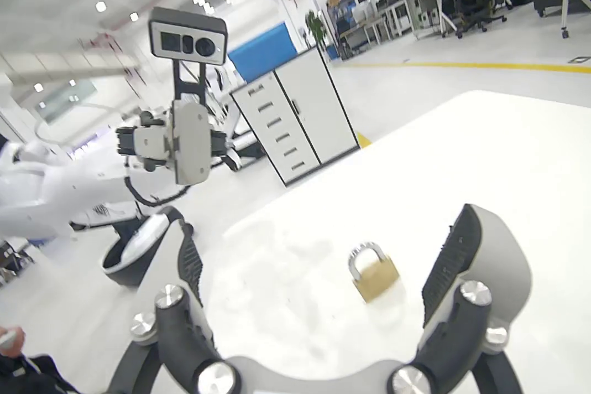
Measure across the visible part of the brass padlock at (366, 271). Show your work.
Actual span ≈ 4.2 cm
Endpoints: (353, 281), (389, 256)
Span in the image = sqrt((389 - 353)^2 + (281 - 256)^2) = 44 px
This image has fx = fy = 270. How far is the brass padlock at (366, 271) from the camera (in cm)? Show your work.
Depth = focal length * actual span / span in the image = 270 * 4.2 / 44 = 25.8 cm
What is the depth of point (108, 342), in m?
1.61
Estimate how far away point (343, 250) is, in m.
0.34
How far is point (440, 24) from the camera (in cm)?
435.8
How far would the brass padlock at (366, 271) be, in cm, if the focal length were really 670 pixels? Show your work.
Depth = focal length * actual span / span in the image = 670 * 4.2 / 44 = 64.0 cm
